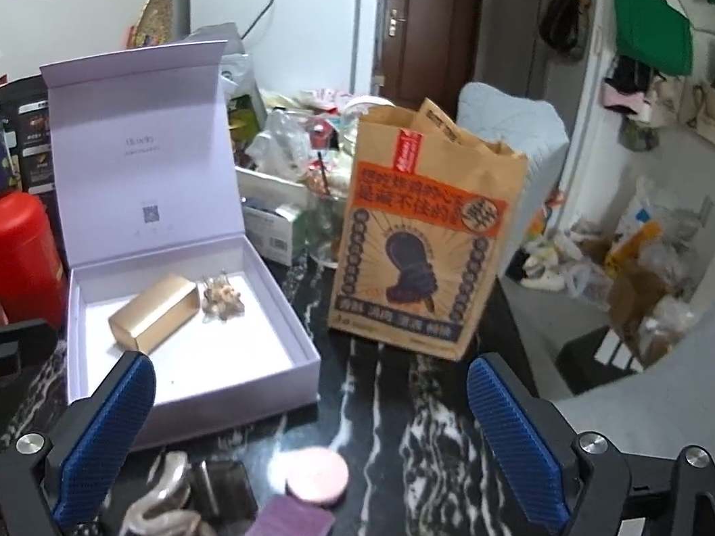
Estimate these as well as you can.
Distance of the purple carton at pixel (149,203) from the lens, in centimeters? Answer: 46.3 centimeters
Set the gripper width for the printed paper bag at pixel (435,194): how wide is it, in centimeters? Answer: 14.7 centimeters
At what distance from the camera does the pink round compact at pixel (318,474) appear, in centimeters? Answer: 28.7 centimeters
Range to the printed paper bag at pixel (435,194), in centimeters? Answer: 34.7 centimeters
